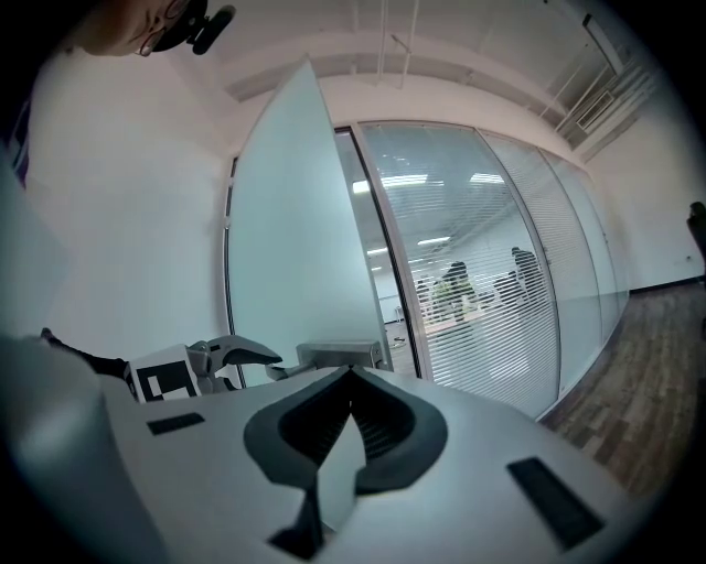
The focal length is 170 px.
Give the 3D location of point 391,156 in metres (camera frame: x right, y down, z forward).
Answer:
(0.237, -0.798, 0.877)

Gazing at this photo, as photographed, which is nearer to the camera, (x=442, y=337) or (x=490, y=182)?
(x=442, y=337)

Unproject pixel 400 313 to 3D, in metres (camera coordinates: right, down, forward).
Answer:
(0.219, 0.133, 0.737)

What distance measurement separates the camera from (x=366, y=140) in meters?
0.907

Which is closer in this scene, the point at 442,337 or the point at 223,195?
the point at 442,337

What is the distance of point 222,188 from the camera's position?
0.856m

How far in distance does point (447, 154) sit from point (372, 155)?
0.542 metres

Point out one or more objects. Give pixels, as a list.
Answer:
- curved glass partition (484, 253)

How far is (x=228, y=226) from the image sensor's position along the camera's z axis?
2.758 feet

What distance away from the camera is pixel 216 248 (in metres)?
0.797

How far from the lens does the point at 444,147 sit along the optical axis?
0.898 metres

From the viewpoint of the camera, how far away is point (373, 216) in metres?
0.817

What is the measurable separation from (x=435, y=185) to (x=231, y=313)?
1.361m

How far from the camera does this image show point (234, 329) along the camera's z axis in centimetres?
75.7

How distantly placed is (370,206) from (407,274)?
16.11 inches

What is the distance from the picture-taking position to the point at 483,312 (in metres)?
0.723

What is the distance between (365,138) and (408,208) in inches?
24.87
